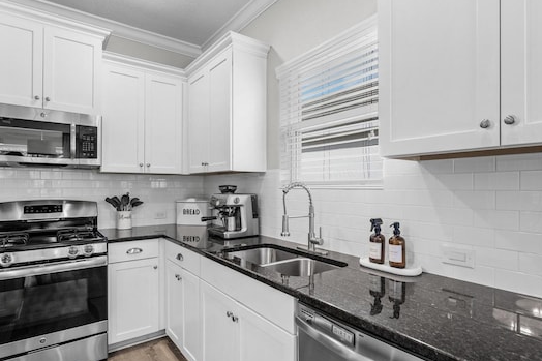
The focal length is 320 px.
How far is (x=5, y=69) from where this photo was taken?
2.27 metres

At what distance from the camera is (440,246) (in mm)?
1469

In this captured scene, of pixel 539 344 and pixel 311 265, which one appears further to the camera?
pixel 311 265

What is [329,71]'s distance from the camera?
2063mm

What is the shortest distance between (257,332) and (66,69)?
237 centimetres

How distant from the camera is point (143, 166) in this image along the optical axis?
2.98m

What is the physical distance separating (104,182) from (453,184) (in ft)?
9.46

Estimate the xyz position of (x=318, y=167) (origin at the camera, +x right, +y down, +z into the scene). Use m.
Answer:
(0.32, -0.09, 2.18)

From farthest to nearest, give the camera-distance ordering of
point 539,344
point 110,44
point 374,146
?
point 110,44, point 374,146, point 539,344

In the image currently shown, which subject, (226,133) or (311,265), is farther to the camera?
(226,133)

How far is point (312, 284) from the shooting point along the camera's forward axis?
1318mm

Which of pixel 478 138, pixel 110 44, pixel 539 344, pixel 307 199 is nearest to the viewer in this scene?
pixel 539 344

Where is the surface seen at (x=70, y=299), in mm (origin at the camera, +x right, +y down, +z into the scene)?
(-1389, 826, 2240)

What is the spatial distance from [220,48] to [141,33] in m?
1.23

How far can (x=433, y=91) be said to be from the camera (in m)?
1.16

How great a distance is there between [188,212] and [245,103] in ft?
4.08

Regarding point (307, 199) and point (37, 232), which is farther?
point (37, 232)

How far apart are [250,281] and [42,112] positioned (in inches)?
81.8

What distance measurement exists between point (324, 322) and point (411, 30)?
114 centimetres

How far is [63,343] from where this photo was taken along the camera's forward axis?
2212 millimetres

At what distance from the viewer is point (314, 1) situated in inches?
85.7

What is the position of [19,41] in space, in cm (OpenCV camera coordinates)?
(-179, -99, 231)

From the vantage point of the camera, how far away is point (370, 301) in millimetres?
1135
